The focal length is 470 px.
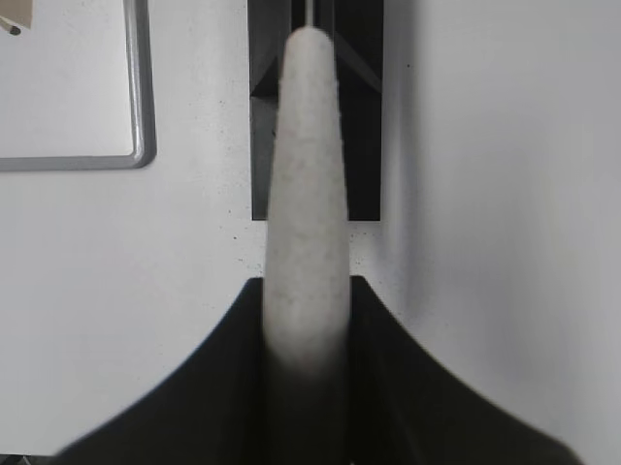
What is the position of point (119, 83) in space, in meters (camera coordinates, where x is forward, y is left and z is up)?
(0.286, 0.115, 0.078)

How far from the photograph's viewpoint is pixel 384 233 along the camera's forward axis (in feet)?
0.977

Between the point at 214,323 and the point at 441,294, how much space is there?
0.478ft

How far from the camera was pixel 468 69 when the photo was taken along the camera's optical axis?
0.284 m

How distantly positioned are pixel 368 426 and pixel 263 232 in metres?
0.226

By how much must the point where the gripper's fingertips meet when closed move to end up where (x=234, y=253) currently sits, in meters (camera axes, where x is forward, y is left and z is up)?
(0.181, 0.049, 0.001)

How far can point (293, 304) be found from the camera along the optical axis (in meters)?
0.091

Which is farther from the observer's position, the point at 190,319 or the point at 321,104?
the point at 190,319

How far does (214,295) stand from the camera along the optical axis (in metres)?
0.306

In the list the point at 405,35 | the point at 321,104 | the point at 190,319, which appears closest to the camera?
the point at 321,104

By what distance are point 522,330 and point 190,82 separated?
0.258 m

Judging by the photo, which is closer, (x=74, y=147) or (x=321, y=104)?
(x=321, y=104)

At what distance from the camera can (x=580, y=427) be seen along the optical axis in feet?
1.016

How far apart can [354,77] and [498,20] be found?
0.118m

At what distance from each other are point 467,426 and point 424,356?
0.82 inches

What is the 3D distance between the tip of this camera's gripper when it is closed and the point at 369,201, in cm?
17.6

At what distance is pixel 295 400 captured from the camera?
3.56 inches

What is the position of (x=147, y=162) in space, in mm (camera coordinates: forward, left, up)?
(296, 102, 32)

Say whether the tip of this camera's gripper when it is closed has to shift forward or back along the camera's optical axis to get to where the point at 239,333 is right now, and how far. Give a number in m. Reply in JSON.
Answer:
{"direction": "back", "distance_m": 0.032}

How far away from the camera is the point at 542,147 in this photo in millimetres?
288

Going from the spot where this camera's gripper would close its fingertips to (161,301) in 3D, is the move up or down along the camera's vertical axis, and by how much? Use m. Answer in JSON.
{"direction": "down", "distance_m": 0.031}

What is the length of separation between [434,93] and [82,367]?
11.17 inches

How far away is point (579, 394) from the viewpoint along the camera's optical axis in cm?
30.7

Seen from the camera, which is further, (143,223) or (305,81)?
(143,223)

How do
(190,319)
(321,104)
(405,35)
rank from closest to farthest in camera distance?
(321,104) < (405,35) < (190,319)

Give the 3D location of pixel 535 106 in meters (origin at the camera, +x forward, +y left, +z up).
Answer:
(0.285, -0.132, 0.065)

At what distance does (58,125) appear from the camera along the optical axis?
0.291m
